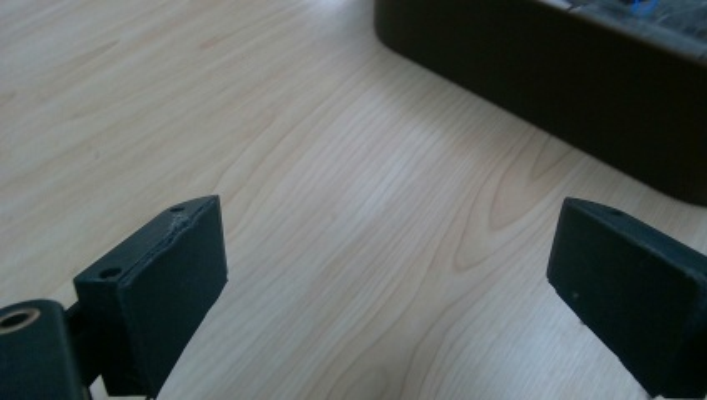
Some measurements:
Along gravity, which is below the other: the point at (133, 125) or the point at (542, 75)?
the point at (133, 125)
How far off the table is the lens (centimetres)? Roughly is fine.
approximately 16 cm
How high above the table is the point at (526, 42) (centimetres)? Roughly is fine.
approximately 4 cm
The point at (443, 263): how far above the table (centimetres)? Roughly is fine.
approximately 0 cm
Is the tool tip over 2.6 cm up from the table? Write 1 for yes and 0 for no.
1
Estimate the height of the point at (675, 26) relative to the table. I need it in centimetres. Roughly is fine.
approximately 5 cm
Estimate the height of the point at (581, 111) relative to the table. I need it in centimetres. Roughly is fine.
approximately 2 cm
